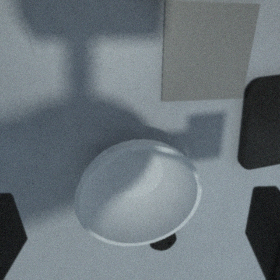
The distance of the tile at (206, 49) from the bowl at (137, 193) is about 11.4 centimetres.
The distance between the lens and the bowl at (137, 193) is 18.7 centimetres.
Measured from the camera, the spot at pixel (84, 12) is 13.1 centimetres away.
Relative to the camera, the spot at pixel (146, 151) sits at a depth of 17.1 centimetres.
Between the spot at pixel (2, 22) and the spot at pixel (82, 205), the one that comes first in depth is the spot at pixel (2, 22).
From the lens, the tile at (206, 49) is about 14.5 centimetres away.
